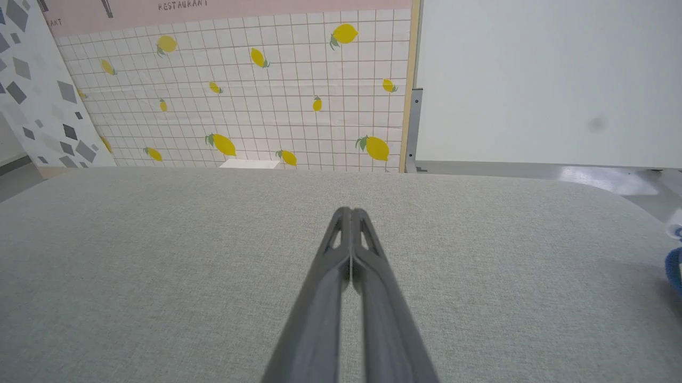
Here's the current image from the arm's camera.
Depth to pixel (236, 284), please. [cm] 24.4 centimetres
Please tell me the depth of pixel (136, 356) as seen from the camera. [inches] 7.6 inches
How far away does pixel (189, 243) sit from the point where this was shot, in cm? 29.3 centimetres
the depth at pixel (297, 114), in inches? 35.7 inches
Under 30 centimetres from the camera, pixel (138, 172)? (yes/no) No
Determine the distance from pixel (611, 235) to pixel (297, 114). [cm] 82.9 centimetres
